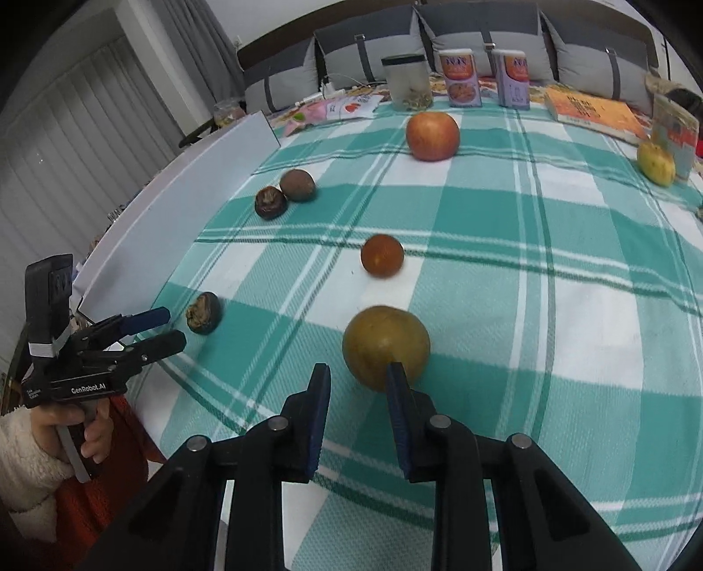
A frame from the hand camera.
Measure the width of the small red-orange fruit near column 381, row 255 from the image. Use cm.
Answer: About 3.2 centimetres across.
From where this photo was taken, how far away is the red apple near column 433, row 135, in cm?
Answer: I'd say 25.0 centimetres.
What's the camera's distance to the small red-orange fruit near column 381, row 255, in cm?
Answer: Roughly 18.4 centimetres.
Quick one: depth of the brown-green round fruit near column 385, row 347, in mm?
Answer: The depth is 122 millimetres.
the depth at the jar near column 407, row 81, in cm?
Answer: About 37.5 centimetres from the camera.
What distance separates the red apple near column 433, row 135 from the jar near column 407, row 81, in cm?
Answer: Close to 25.9 centimetres.
